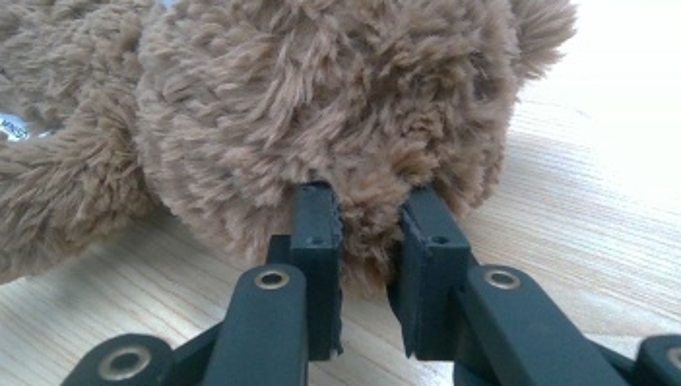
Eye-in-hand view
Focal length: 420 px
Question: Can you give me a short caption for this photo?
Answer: Gripper closing on a plush toy

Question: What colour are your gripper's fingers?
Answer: Black

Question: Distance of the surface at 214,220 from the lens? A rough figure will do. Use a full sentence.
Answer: The camera depth at the surface at 214,220 is 0.10 meters.

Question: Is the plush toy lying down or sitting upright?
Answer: Lying down

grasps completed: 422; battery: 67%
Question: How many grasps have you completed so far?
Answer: 422 grasps

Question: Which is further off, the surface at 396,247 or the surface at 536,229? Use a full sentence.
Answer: As for the surface at 396,247 and the surface at 536,229, the farther away is the surface at 536,229.

